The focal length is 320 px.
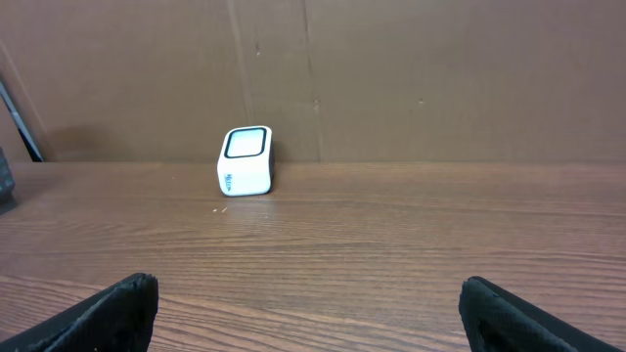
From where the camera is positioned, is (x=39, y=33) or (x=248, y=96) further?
(x=39, y=33)

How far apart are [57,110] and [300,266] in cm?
81.8

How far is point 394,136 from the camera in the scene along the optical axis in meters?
0.598

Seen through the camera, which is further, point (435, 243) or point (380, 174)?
point (380, 174)

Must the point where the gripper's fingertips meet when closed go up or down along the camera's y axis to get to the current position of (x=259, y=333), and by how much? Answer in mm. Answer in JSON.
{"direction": "down", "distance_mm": 115}

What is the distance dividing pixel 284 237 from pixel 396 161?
0.295 meters

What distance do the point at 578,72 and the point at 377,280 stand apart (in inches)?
17.81

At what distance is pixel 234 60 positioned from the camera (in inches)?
24.25

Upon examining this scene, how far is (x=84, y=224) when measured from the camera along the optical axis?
52.6cm

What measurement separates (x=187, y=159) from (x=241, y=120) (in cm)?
18.8

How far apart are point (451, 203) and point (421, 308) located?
20.6 cm

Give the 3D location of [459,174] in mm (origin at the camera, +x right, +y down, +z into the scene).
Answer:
(255, -1, 542)

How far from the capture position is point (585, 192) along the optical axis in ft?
1.480

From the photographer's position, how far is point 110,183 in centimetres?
67.4

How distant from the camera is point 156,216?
1.719 feet

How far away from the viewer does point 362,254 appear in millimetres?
383

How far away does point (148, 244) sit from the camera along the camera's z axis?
452 mm

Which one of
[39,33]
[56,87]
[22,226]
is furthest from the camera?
[56,87]

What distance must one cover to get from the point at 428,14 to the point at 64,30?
76.2 centimetres

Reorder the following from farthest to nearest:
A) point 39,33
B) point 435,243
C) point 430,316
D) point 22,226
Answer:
point 39,33, point 22,226, point 435,243, point 430,316

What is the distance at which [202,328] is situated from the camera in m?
0.312

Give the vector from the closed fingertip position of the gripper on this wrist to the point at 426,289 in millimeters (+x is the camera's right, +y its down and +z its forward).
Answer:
(120, 83, 229)

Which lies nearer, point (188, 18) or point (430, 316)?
point (430, 316)

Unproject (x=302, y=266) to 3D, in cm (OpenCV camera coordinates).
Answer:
(-0.9, 10.9, 37.6)

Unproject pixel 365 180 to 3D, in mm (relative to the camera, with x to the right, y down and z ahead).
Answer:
(97, 10, 561)

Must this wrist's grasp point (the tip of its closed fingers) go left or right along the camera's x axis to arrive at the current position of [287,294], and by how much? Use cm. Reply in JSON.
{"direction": "left", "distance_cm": 2.5}

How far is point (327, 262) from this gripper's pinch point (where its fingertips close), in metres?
0.292
